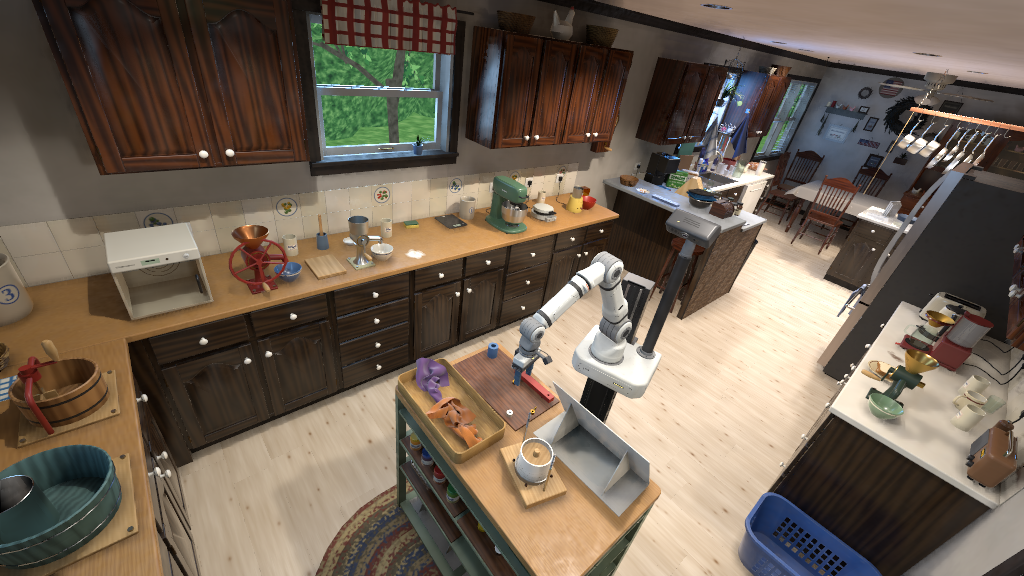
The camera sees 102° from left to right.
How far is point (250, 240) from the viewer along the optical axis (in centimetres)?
194.5

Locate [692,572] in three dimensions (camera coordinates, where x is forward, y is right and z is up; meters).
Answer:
(2.129, 0.928, -1.462)

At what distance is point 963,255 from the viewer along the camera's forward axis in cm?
287.1

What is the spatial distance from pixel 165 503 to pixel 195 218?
140.4 cm

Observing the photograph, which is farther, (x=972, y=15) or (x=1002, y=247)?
(x=1002, y=247)

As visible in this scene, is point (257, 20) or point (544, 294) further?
point (544, 294)

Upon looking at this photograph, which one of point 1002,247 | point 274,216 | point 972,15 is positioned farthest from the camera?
point 1002,247

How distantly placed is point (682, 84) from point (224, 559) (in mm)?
4782

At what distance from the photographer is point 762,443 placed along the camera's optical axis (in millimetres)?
2928

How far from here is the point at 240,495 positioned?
2140 mm

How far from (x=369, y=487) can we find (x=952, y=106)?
903.7 centimetres

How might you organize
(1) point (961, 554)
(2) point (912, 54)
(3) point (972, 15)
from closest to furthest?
(3) point (972, 15) → (1) point (961, 554) → (2) point (912, 54)

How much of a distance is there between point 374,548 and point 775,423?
2878 mm

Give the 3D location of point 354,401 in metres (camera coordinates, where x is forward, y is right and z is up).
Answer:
(2.745, -1.044, -0.752)

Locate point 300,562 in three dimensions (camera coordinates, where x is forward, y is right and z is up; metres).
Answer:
(1.925, -0.983, -1.276)

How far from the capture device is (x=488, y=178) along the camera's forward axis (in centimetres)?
337.4

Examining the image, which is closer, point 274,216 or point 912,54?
point 274,216

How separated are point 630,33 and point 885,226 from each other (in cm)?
382.1

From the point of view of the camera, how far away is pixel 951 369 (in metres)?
2.357

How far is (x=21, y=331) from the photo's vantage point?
1.678 m

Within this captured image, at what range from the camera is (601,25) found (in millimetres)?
3368

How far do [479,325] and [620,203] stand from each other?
7.956 feet

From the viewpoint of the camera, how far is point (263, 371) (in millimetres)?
2266
